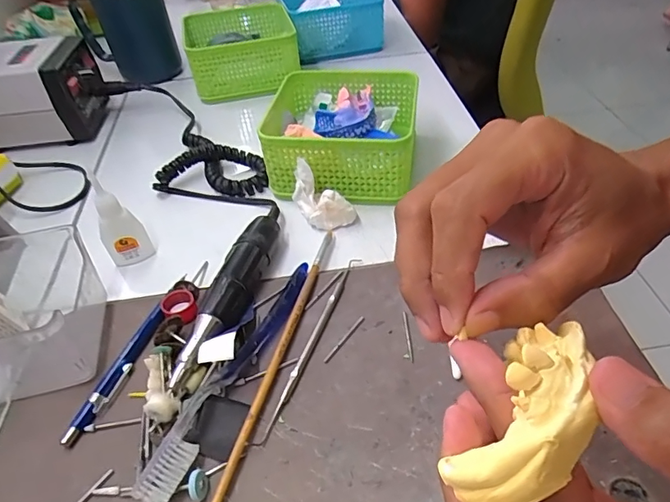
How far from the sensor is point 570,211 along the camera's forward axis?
17.8 centimetres

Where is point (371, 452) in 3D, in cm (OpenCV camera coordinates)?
(2.0, 11.3, 26.0)

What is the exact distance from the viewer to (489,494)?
0.123 metres

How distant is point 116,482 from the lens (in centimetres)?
25.8

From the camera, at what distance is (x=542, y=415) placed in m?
0.130

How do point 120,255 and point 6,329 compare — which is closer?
point 6,329

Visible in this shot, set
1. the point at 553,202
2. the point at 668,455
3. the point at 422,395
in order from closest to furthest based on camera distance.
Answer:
the point at 668,455, the point at 553,202, the point at 422,395

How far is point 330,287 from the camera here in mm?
353

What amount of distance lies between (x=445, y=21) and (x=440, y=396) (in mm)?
948

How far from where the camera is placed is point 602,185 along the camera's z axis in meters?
0.174

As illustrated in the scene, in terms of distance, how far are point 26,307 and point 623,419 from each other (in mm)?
389

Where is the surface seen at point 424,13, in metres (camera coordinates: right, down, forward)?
(0.180, -0.471, 0.992)

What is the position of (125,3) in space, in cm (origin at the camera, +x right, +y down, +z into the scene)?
(-24.9, -29.3, 60.9)

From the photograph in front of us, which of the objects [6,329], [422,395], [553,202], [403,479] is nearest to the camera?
[553,202]

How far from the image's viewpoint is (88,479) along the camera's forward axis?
26.1 centimetres

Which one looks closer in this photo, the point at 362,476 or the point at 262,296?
the point at 362,476

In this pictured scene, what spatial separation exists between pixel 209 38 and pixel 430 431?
1.997 feet

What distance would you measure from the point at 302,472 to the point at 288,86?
1.192ft

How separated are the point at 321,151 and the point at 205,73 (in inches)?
10.11

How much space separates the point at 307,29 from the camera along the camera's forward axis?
25.11 inches

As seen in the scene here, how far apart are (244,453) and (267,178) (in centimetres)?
26.2

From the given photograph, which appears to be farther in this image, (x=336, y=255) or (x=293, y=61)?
(x=293, y=61)

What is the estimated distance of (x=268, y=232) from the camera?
376 millimetres
